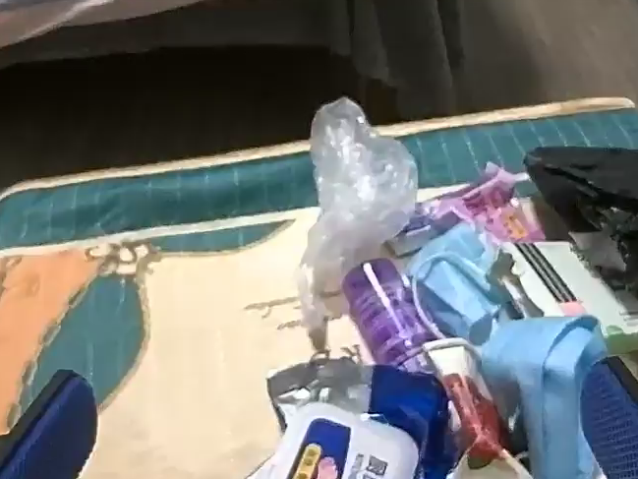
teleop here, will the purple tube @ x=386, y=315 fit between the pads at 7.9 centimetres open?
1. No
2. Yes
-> 2.
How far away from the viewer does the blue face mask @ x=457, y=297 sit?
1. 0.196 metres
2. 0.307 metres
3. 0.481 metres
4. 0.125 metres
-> 2.
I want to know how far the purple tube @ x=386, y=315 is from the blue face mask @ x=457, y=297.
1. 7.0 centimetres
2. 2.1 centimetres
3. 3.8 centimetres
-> 3.
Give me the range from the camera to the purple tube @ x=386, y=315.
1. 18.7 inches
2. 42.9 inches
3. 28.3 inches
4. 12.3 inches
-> 4.
